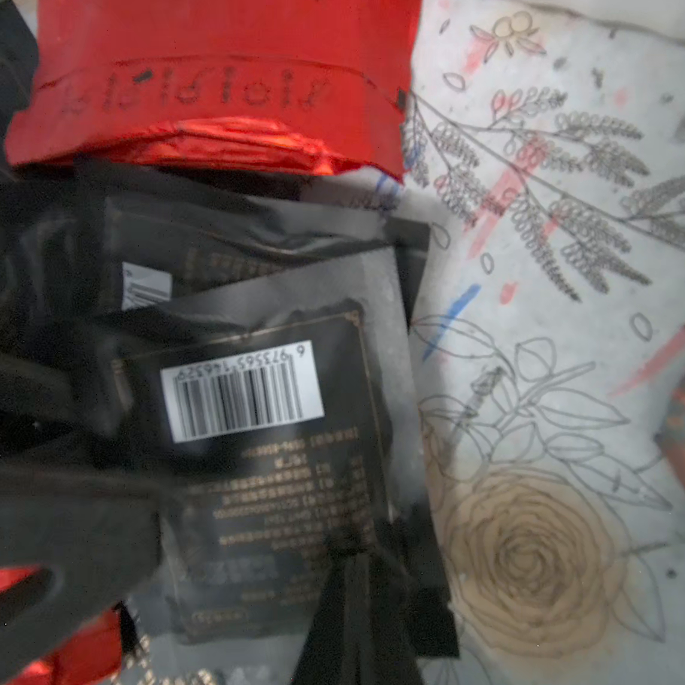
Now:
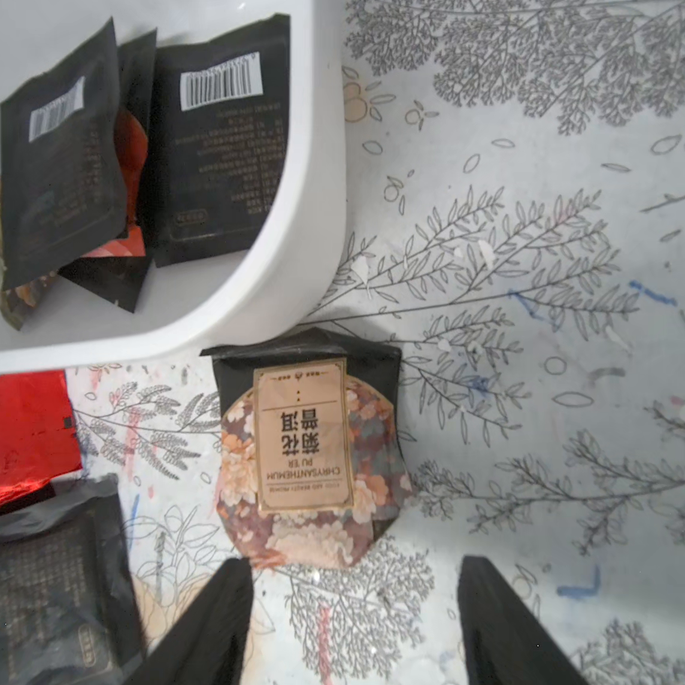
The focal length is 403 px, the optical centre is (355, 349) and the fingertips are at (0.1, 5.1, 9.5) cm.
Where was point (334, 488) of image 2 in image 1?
out of view
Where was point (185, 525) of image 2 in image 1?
[555, 381]
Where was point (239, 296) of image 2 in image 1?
out of view
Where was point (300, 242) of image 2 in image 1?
out of view
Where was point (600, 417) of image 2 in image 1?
out of view
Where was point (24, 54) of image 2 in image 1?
out of view
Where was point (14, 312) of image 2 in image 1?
out of view
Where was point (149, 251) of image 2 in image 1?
out of view
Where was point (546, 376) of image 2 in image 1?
out of view
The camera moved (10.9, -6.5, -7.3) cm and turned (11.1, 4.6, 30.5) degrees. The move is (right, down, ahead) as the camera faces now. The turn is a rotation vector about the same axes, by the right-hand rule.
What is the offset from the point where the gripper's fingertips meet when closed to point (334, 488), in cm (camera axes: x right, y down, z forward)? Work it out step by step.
Same point in image 1: out of view, so can't triangulate
Depth by eye ≈ 14.1 cm
Right of the camera ≈ -0.7 cm
Down from the camera ≈ 4.5 cm
Offset = (right, down, depth) − fingertips = (-0.7, 4.5, 14.1) − (0.1, 5.1, 9.5) = (-0.8, -0.6, 4.6) cm
Between the fingers? no
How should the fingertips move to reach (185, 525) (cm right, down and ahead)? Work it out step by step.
Same point in image 1: (555, 381)
Lens distortion: small
Corrected for the turn = (555, 381) rotated by (-11.1, -4.6, -30.5) degrees = (528, 359)
Disparity in x = 528 − 185 = 343 px
Pixels from centre = 528 − 355 = 173 px
Depth = (focal length × move right − pixels from centre × move ahead) ÷ disparity = (403 × 10.9 − 173 × (-7.3)) ÷ 343 = (4392.7 − (-1262.9)) ÷ 343 = 5655.6 ÷ 343 = 16.5 cm
Right of the camera ≈ -6.9 cm
Down from the camera ≈ 6.7 cm
Offset = (right, down, depth) − fingertips = (-6.9, 6.7, 16.5) − (0.1, 5.1, 9.5) = (-7.0, 1.6, 7.0) cm
Between the fingers? no
